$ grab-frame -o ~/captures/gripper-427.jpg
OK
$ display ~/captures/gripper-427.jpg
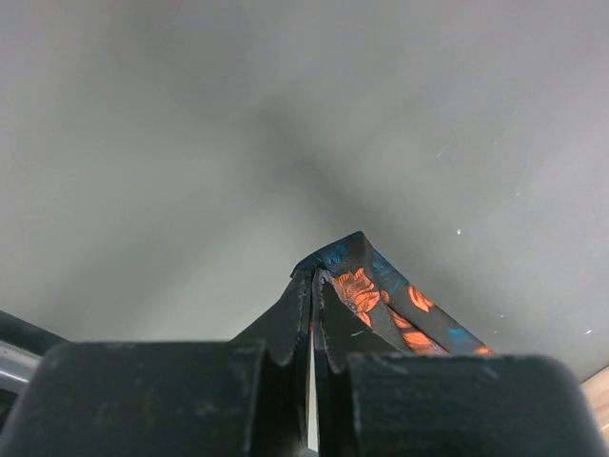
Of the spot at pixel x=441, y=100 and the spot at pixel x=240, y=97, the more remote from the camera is the spot at pixel x=441, y=100.
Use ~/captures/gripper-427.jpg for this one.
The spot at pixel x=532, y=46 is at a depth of 0.204 m.
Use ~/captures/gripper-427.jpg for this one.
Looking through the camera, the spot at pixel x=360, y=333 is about 0.085 m away.
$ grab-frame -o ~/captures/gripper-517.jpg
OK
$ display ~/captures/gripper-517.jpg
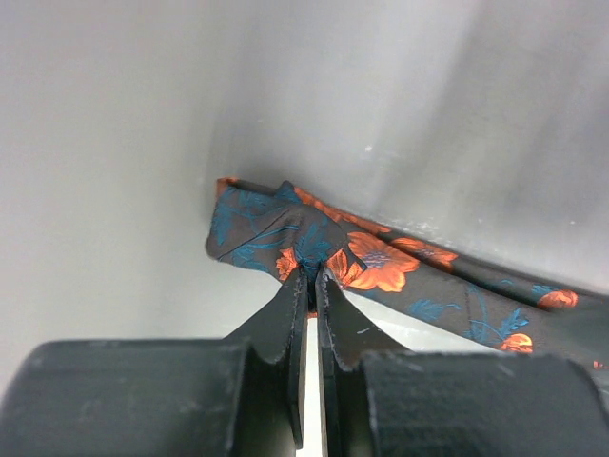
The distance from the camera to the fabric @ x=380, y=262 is 0.183 m.
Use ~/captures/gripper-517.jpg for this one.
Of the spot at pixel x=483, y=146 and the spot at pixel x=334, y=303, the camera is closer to the spot at pixel x=334, y=303.
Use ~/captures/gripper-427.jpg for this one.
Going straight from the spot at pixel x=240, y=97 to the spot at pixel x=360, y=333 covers 0.129 m.
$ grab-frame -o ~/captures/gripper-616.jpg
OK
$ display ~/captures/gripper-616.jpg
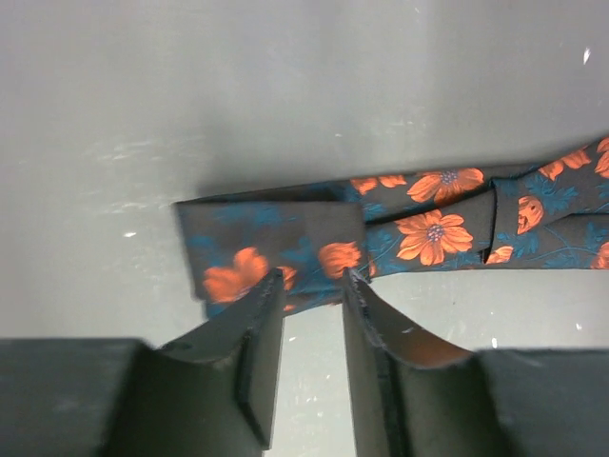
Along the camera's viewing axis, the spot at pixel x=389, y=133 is 0.210 m out.
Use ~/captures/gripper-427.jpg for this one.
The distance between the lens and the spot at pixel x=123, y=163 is 0.173 m.
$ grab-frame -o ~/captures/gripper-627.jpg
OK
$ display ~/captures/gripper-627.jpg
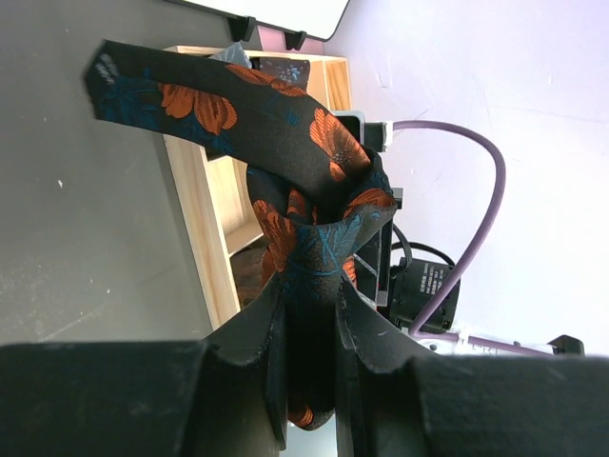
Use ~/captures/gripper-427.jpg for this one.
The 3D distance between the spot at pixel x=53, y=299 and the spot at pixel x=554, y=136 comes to 0.320 m.
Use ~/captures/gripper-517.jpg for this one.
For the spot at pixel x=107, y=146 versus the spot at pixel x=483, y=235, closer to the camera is the spot at pixel x=107, y=146.
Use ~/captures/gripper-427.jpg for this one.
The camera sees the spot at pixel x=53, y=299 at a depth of 0.198 m.
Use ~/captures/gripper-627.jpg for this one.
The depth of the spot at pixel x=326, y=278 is 0.108 m.
